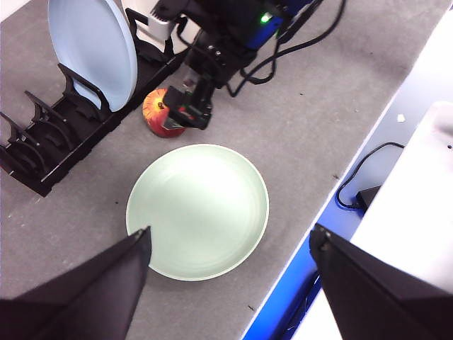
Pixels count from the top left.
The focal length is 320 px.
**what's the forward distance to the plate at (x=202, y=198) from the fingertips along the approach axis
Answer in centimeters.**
The plate at (x=202, y=198): 31.4 cm.

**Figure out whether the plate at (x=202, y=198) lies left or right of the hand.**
Going by the photo, left.

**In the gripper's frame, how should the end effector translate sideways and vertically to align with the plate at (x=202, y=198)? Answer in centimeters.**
It's 4.4 cm left and 13.3 cm down in the gripper's frame.

